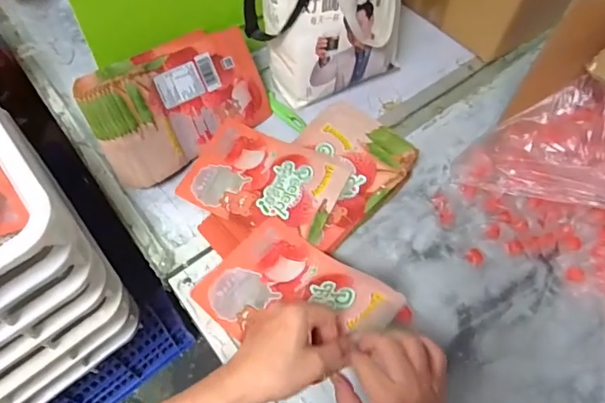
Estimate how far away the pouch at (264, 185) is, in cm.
67.5
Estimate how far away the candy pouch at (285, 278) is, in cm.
55.1
